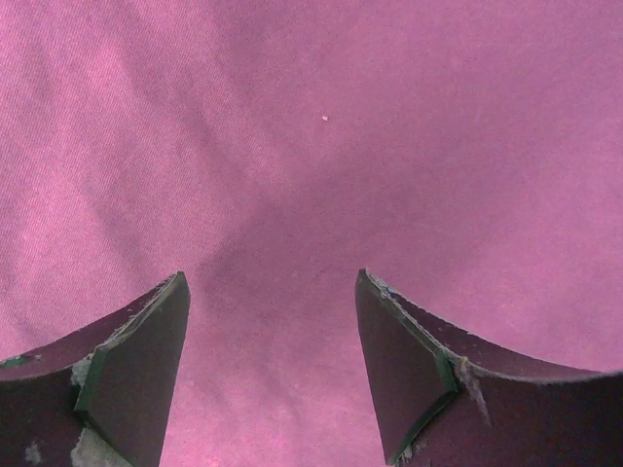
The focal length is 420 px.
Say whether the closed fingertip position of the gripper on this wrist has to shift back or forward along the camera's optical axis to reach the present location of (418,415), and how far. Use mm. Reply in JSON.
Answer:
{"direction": "back", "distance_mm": 61}

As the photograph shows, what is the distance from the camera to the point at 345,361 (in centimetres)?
19.3

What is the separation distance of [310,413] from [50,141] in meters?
0.157

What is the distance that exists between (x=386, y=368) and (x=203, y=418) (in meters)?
0.109

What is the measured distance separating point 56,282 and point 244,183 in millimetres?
80

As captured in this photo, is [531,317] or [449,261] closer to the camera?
[449,261]

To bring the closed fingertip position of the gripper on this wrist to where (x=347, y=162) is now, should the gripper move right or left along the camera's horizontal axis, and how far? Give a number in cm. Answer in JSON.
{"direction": "right", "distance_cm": 2.8}

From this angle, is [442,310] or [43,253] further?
[442,310]

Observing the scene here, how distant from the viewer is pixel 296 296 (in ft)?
0.585

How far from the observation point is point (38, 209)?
14.1 centimetres

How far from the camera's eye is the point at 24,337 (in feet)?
0.493

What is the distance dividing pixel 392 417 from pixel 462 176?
115mm

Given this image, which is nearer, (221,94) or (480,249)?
(221,94)

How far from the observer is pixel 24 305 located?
5.82 inches

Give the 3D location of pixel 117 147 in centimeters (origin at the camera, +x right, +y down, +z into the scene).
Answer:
(-6.9, -3.1, 14.3)

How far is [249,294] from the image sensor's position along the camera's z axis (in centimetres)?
17.2

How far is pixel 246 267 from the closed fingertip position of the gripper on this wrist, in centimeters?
2.3

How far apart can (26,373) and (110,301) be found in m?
0.101

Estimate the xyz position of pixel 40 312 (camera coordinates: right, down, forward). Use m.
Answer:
(-0.103, 0.030, 0.150)

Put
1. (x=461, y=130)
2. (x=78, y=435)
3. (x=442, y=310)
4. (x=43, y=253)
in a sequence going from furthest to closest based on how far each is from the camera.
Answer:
(x=442, y=310) > (x=461, y=130) > (x=43, y=253) > (x=78, y=435)

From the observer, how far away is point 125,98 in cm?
14.0

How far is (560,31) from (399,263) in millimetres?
114

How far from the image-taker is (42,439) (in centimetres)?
5.5

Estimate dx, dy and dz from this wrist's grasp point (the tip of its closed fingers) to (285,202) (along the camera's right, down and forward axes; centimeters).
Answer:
(0.4, -2.9, 1.7)

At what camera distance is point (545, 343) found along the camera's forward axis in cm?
22.4

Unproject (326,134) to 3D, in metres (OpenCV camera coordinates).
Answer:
(0.005, -0.038, 0.163)

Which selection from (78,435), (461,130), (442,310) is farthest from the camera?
(442,310)
